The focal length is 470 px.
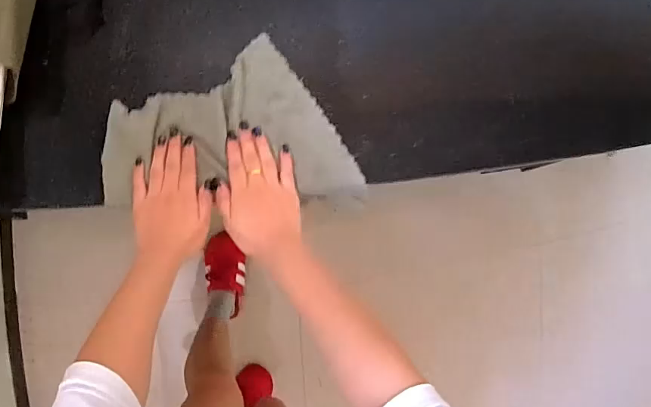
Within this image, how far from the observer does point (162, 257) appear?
1.469 ft

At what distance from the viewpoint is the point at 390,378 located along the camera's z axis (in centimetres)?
35.0

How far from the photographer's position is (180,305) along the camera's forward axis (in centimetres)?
215.0

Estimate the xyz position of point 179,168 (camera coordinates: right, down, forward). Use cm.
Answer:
(-16.8, -3.9, 51.8)

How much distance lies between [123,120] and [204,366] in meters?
0.541

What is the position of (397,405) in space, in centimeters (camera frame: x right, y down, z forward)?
(5.9, 15.0, 32.2)

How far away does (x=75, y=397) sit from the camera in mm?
281

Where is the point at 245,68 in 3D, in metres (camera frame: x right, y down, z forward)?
(-0.095, -0.164, 0.544)

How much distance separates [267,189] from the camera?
52.5 centimetres

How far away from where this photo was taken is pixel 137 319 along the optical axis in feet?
1.249

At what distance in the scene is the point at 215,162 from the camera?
20.71 inches

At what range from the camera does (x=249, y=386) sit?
123.1 centimetres

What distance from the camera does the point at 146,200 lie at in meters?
0.493
